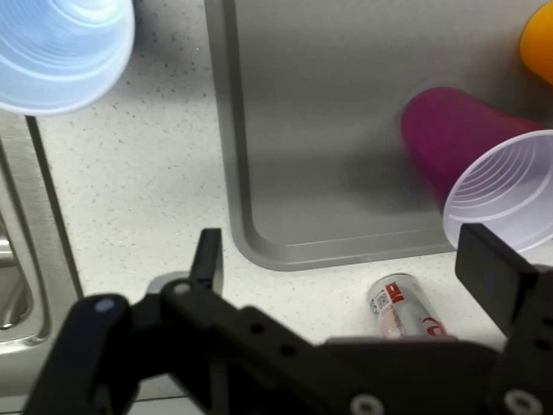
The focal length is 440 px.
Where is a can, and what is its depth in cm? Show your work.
Position in the image: (401, 307)
Edge pixels: (377, 321), (428, 301)
Size in pixels = √((428 - 377)² + (321 - 301)²) = 55 px
Real size ≈ 5.4 cm
Distance from the camera = focal length × real size / size in pixels = 440 × 5.4 / 55 = 43.2 cm
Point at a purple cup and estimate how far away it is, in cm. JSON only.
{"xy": [510, 171], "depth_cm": 32.7}
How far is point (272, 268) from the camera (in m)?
0.423
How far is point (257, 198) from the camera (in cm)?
39.1
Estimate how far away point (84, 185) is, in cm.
37.0
